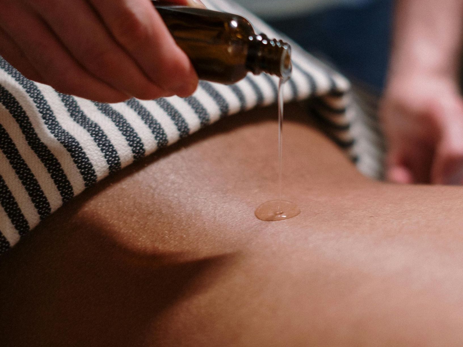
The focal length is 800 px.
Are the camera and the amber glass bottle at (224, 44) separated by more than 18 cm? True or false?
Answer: true
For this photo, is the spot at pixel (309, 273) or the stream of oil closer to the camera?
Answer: spot at pixel (309, 273)
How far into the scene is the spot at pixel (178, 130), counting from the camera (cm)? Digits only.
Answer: 40.5
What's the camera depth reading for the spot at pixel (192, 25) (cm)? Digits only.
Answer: 34.5
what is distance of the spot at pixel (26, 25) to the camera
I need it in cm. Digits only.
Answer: 33.1
